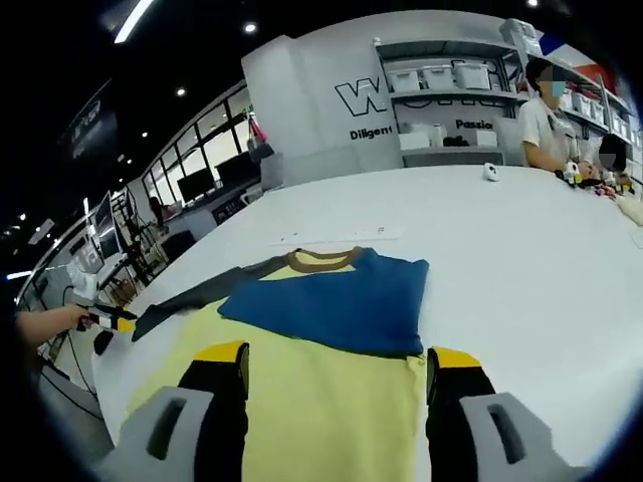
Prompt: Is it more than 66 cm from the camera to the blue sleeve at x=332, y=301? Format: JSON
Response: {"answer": false}

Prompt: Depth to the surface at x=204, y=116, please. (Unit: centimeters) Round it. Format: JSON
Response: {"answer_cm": 297}

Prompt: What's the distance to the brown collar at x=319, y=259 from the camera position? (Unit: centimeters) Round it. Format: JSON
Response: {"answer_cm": 37}

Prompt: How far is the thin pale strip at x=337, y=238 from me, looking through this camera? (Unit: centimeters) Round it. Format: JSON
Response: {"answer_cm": 43}

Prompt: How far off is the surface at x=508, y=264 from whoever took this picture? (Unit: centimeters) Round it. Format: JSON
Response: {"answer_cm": 23}

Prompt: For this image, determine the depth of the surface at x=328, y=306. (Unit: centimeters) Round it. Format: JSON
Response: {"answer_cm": 26}

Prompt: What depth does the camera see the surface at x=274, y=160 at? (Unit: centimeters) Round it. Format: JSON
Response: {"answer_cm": 209}

